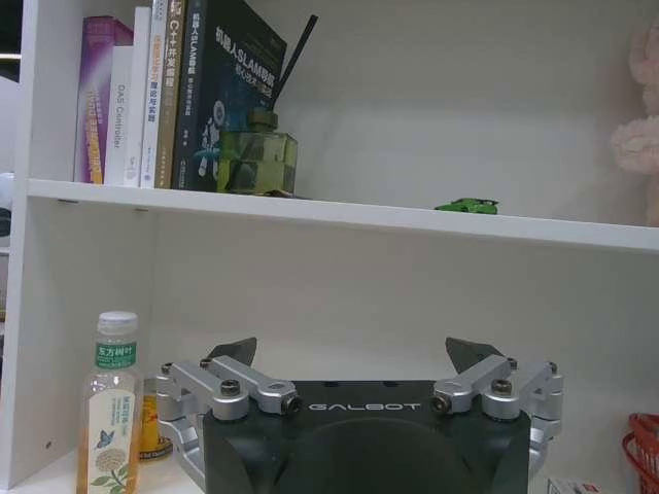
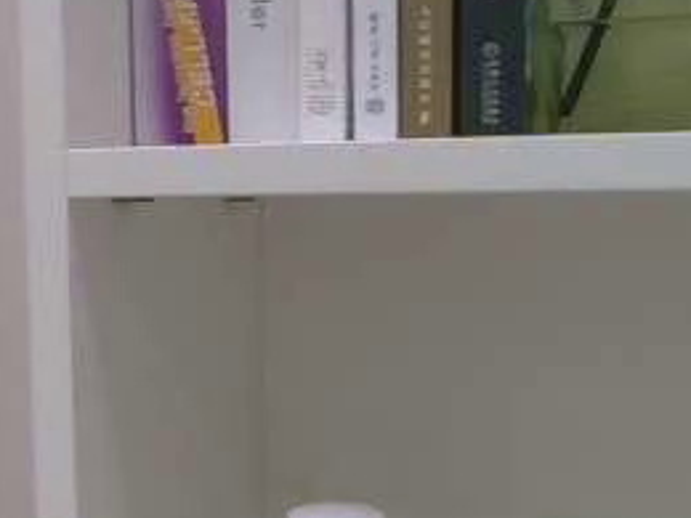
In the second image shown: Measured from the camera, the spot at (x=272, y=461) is 61.8cm away.
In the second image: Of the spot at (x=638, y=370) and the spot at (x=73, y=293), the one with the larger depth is the spot at (x=638, y=370).
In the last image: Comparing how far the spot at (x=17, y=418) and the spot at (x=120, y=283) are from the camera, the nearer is the spot at (x=120, y=283).
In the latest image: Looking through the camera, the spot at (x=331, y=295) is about 60.6cm away.
